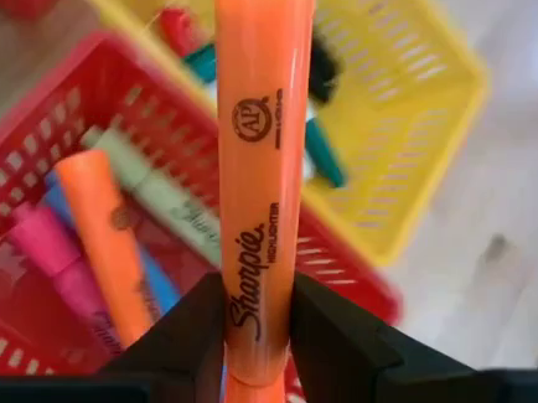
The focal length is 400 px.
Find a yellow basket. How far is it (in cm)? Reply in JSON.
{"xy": [398, 113], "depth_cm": 21.2}
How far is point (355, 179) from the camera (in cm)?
20.0
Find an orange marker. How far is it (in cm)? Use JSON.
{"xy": [263, 17], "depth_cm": 5.7}
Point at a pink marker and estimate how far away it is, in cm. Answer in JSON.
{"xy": [40, 237], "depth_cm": 14.5}
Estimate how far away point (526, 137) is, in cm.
28.4
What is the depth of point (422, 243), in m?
0.23
